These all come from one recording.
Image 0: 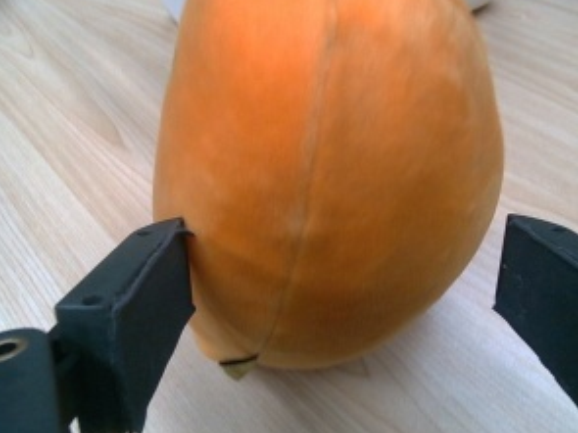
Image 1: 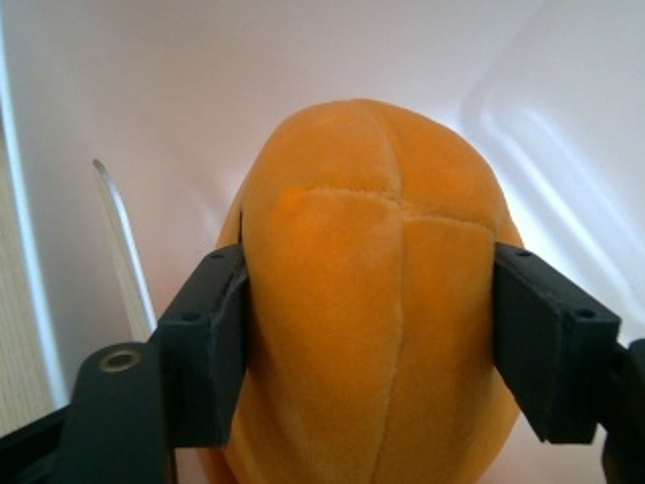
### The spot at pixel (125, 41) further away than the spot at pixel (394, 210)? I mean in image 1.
Yep

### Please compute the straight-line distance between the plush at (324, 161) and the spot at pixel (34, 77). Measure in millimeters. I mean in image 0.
313 mm

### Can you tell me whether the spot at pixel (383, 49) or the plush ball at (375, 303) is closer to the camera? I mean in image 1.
The plush ball at (375, 303)

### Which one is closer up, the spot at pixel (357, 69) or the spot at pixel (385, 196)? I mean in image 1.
The spot at pixel (385, 196)

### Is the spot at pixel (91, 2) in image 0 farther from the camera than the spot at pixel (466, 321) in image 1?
Yep

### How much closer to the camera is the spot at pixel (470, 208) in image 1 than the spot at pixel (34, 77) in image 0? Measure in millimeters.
228 mm

